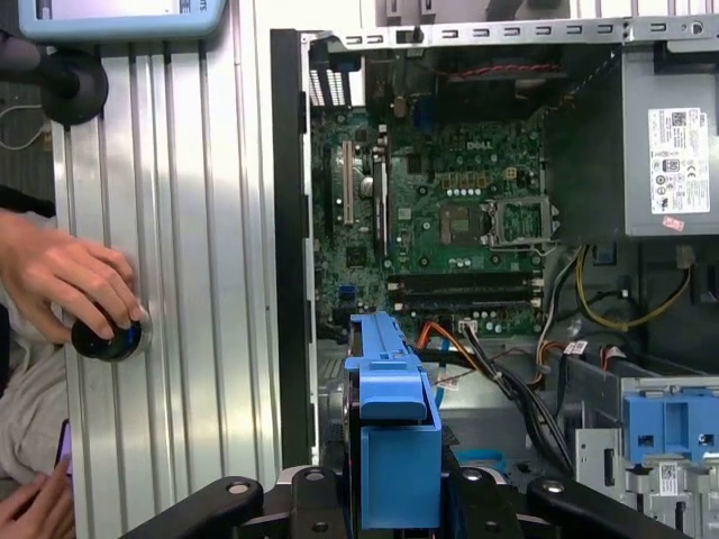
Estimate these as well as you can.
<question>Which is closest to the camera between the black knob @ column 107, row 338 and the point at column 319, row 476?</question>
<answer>Between the black knob @ column 107, row 338 and the point at column 319, row 476, the one more in the foreground is the point at column 319, row 476.</answer>
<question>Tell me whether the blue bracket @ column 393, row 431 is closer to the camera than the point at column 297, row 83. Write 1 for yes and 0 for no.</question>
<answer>1</answer>
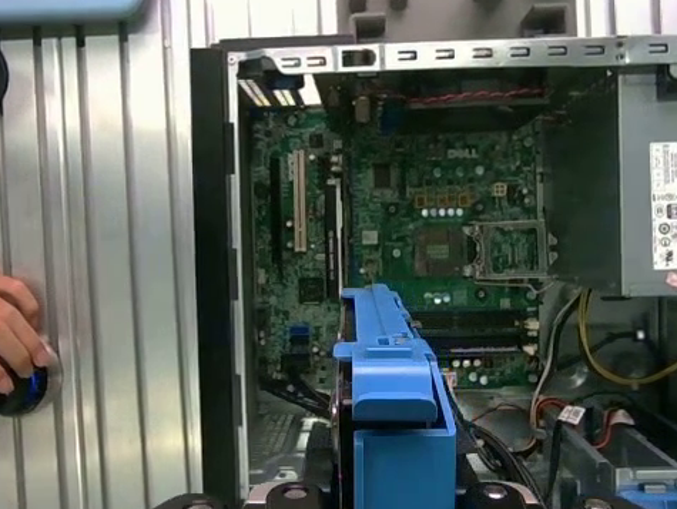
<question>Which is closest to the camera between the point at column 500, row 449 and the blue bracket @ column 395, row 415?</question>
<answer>Between the point at column 500, row 449 and the blue bracket @ column 395, row 415, the one more in the foreground is the blue bracket @ column 395, row 415.</answer>
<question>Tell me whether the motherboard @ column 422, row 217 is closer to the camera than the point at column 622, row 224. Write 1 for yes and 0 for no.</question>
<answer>0</answer>
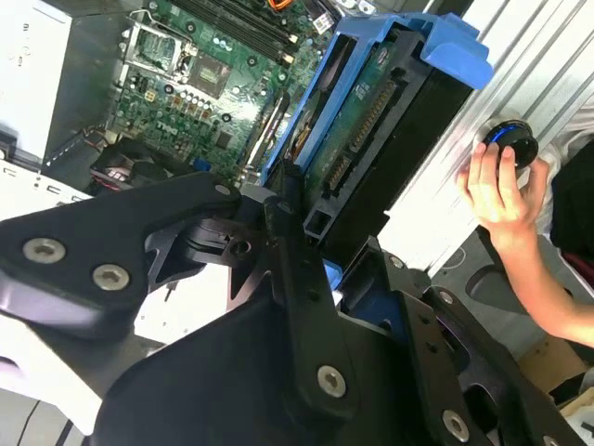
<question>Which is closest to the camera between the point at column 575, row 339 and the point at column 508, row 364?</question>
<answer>Between the point at column 575, row 339 and the point at column 508, row 364, the one more in the foreground is the point at column 508, row 364.</answer>
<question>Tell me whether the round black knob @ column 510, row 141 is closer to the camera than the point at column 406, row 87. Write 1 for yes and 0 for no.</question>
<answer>0</answer>
